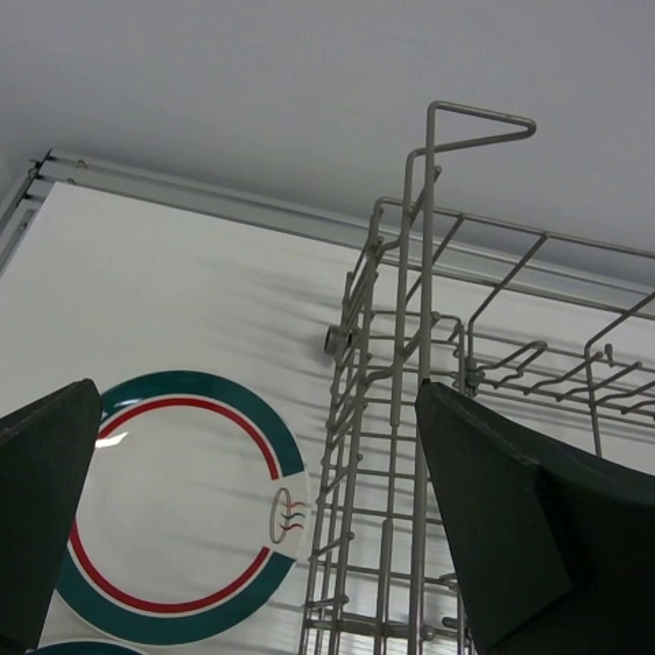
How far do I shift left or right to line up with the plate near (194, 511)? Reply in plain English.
Measured left/right from the fingertips, the plate near (194, 511) sits 5.7 centimetres to the left.

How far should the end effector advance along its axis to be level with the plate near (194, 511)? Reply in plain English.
Counting only the direction the gripper points, the plate near (194, 511) is ahead of the jaw tips by 7.3 centimetres.

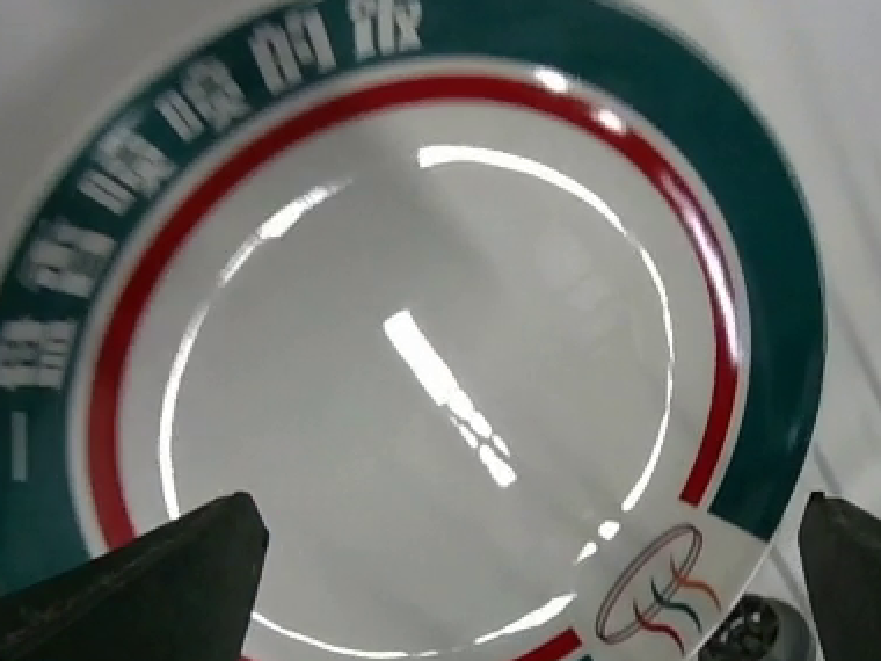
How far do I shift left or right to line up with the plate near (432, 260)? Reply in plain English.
Measured left/right from the fingertips, the plate sits 2.3 centimetres to the left.

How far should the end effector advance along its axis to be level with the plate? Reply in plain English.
Counting only the direction the gripper points, the plate is ahead of the jaw tips by 7.1 centimetres.

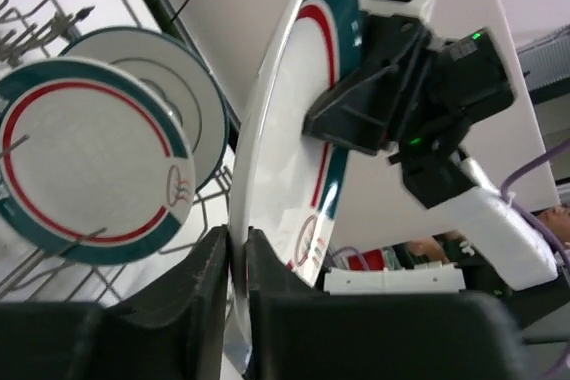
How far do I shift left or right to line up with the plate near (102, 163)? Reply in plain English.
Measured left/right from the fingertips, the plate near (102, 163) sits 13.2 centimetres to the left.

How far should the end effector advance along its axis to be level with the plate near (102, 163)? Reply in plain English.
Counting only the direction the gripper points, the plate near (102, 163) is ahead of the jaw tips by 16.9 centimetres.

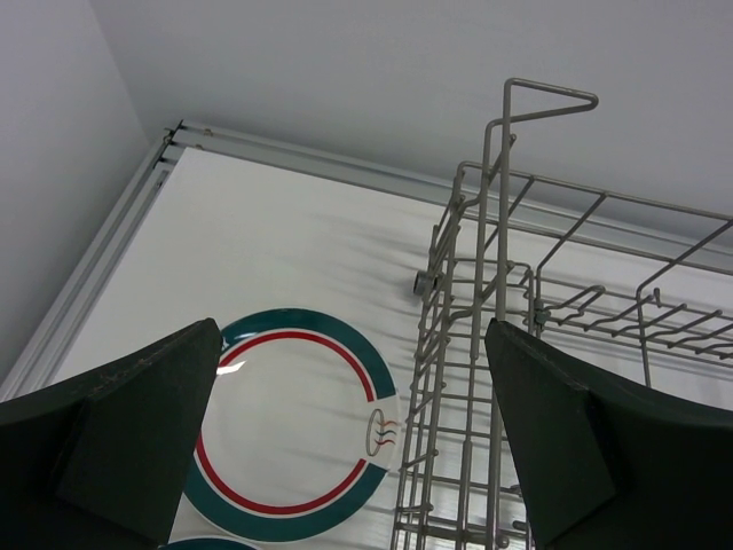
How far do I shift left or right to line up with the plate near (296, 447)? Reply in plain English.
Measured left/right from the fingertips, the plate near (296, 447) sits 5.8 centimetres to the left.

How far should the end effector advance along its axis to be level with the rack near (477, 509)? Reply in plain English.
Counting only the direction the gripper points, the rack is ahead of the jaw tips by 1.0 centimetres.

